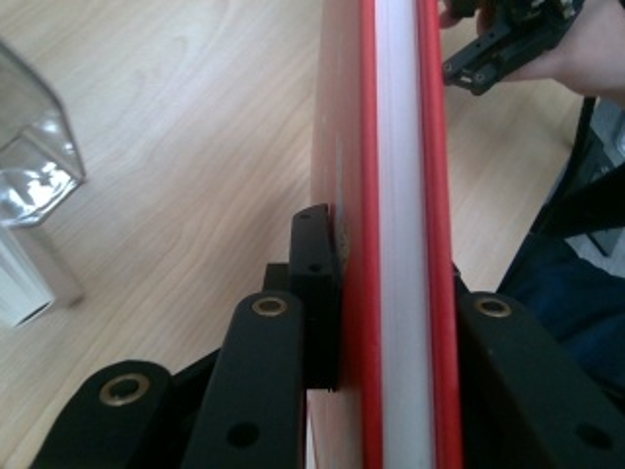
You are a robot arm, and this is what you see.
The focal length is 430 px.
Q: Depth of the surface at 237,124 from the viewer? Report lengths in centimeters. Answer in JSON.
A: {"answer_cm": 32.4}
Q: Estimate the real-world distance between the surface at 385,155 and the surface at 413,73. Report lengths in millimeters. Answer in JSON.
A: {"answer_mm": 16}
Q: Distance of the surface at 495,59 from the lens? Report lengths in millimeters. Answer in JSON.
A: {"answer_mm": 274}
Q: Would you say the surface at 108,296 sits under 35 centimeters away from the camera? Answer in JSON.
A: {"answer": true}
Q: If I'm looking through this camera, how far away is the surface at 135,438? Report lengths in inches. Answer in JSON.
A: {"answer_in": 2.0}
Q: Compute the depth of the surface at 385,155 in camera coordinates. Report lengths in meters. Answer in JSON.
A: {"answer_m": 0.068}
